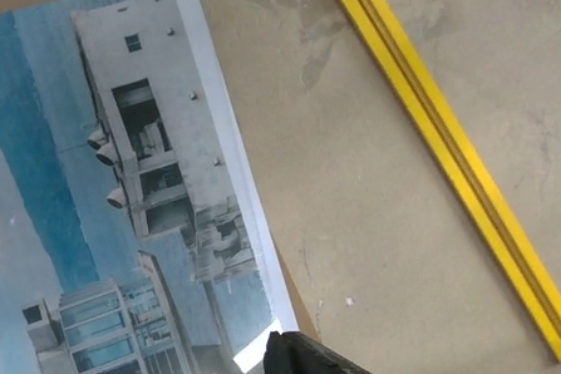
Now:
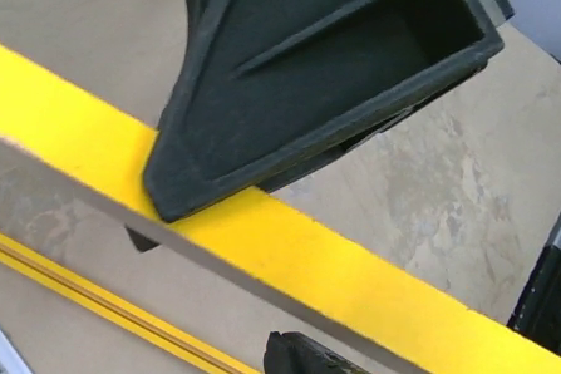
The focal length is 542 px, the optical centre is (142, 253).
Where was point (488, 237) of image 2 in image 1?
out of view
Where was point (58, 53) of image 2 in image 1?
out of view
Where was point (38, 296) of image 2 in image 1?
[285, 91]
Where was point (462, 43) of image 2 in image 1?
moved
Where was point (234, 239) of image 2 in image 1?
moved
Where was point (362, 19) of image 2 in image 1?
moved
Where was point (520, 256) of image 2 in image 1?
out of view
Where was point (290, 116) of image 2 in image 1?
moved
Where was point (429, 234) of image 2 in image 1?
out of view
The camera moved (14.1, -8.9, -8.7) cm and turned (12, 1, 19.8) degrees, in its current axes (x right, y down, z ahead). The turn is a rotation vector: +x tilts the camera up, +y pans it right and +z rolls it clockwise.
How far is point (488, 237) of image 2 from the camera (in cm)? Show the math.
In image 1: out of view, so can't triangulate
Estimated depth: about 54.8 cm
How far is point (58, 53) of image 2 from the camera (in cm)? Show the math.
In image 1: out of view, so can't triangulate
Estimated depth: about 50.0 cm
